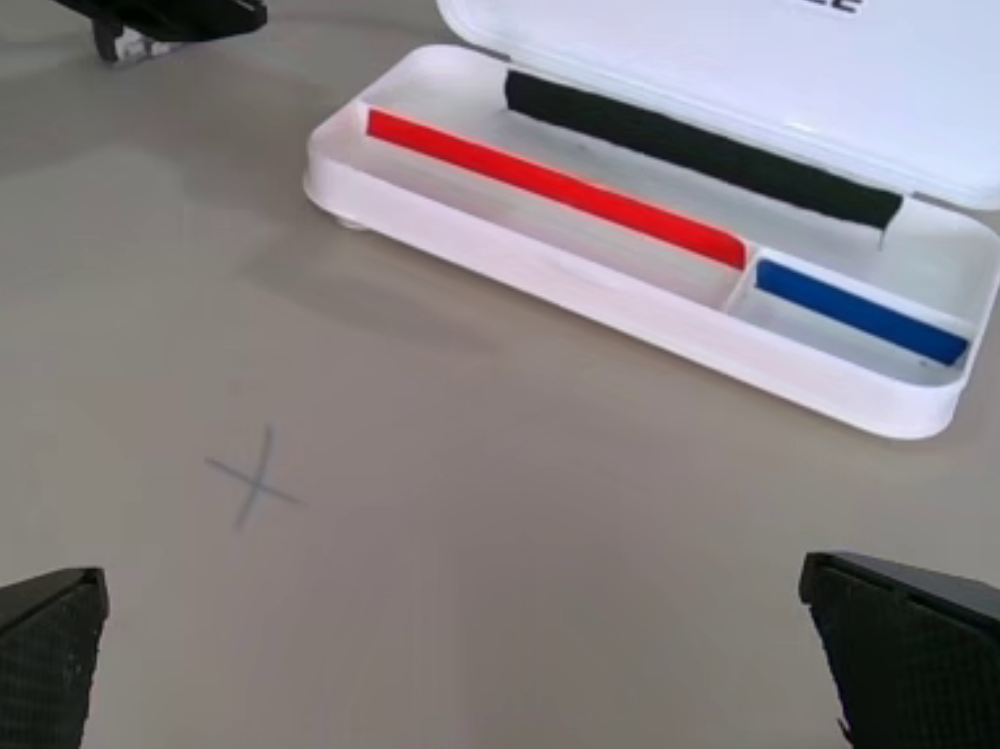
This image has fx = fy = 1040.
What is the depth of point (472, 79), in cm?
36.7
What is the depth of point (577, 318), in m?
0.30
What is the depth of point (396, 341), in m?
0.29
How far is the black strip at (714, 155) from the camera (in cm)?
33.8
